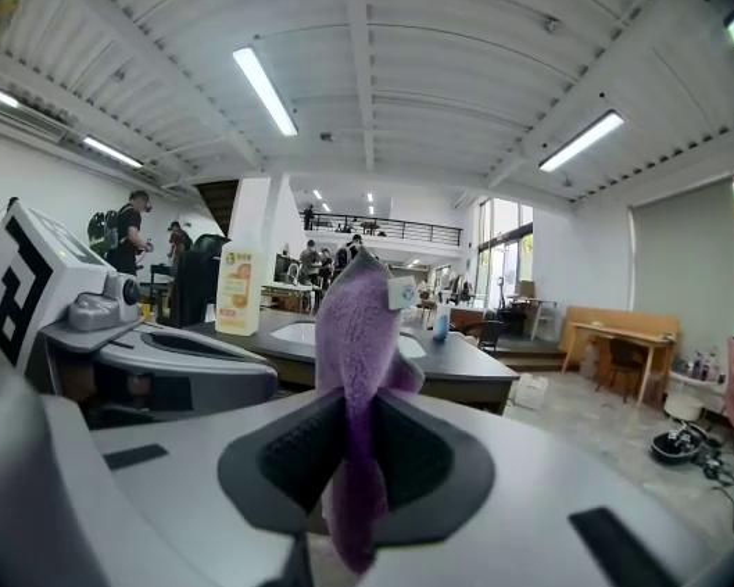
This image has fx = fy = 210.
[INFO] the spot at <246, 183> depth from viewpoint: 11.0 feet
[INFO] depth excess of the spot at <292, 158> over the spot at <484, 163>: 1.5 feet
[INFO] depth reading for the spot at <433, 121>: 6.5 feet
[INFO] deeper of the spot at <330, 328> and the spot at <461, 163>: the spot at <461, 163>
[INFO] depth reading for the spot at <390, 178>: 9.9 feet
